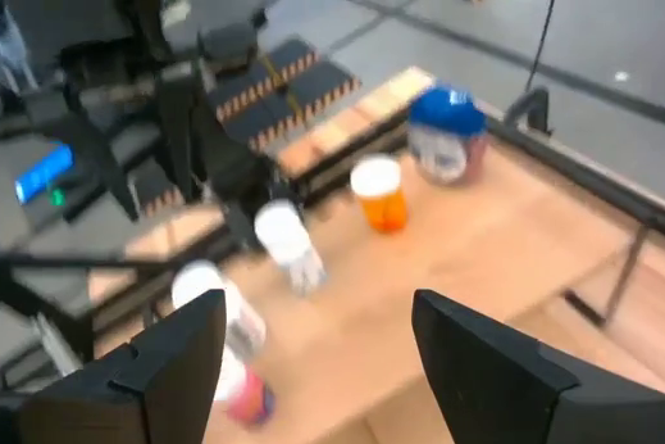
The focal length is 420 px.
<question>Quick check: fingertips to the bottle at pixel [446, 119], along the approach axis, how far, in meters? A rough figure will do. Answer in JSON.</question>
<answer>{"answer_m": 0.28}</answer>
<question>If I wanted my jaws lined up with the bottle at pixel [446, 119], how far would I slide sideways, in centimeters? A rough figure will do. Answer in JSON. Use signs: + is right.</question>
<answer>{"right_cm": 13}</answer>
